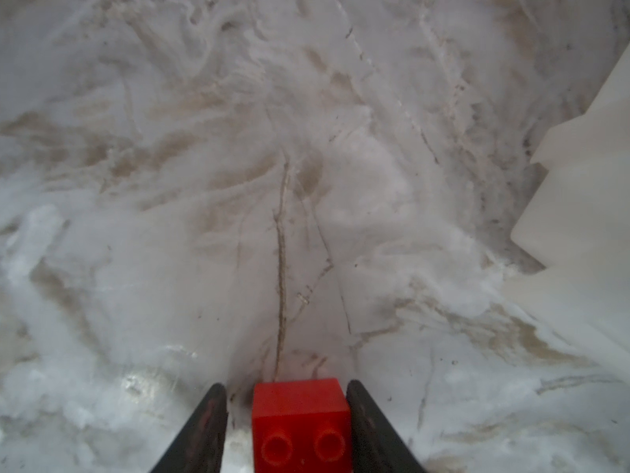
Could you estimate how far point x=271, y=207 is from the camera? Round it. Roughly 10 centimetres from the viewpoint.
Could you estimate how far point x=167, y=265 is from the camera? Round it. Roughly 9 centimetres from the viewpoint.
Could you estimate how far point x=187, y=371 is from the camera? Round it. Roughly 9 centimetres from the viewpoint.
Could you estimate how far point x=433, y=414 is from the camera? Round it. Roughly 11 centimetres from the viewpoint.
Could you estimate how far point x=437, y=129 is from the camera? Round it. Roughly 11 centimetres from the viewpoint.
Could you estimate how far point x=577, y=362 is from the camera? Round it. Roughly 12 centimetres from the viewpoint.
